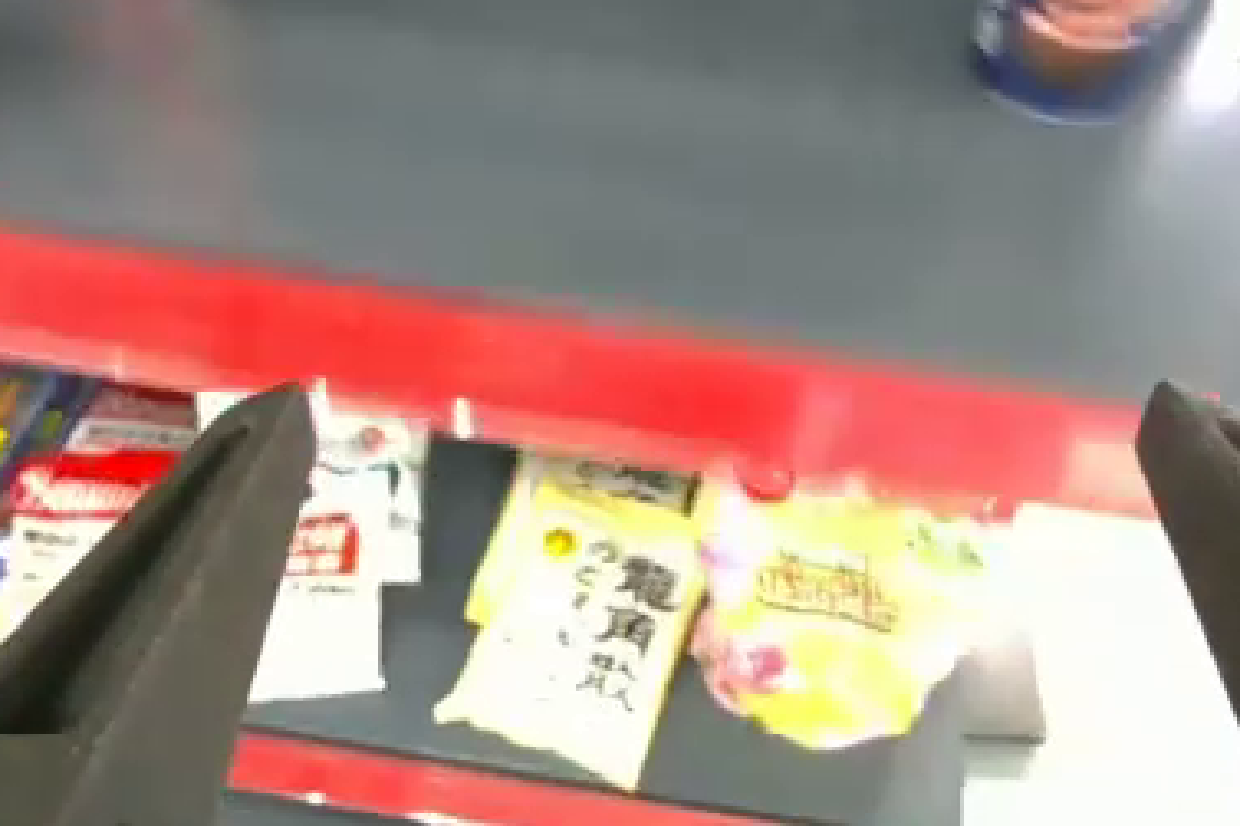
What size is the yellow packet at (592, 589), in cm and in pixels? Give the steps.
Physical size ≈ 18.5 cm
Opposite edges: (535, 749), (625, 501)
Size in the image = √((625 - 535)² + (749 - 501)²) = 264 px
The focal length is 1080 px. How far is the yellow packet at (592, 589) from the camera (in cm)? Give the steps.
Depth = focal length · physical size / size in the image = 1080 · 18.5 / 264 = 75.7 cm
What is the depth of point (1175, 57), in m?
0.449
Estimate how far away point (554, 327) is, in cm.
32.8
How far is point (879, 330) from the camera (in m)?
0.334
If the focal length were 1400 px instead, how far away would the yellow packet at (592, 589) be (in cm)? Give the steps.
Depth = focal length · physical size / size in the image = 1400 · 18.5 / 264 = 98.1 cm
